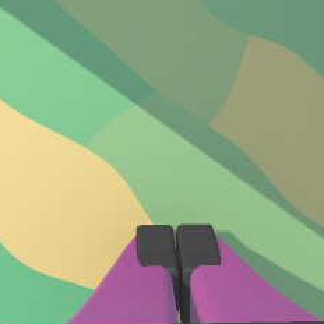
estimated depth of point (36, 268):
6 in.
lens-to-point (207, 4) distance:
6 in.
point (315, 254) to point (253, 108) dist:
2 in.
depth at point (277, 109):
6 in.
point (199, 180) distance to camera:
6 in.
